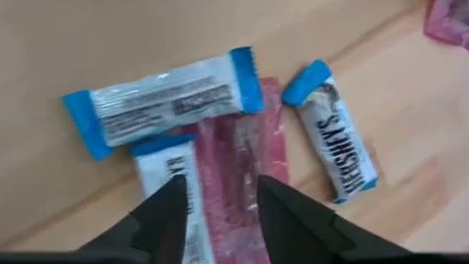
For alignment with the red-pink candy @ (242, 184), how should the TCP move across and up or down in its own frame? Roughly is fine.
Right by 16 mm, down by 30 mm

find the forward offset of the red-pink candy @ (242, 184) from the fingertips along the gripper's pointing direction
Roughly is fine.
Roughly 58 mm

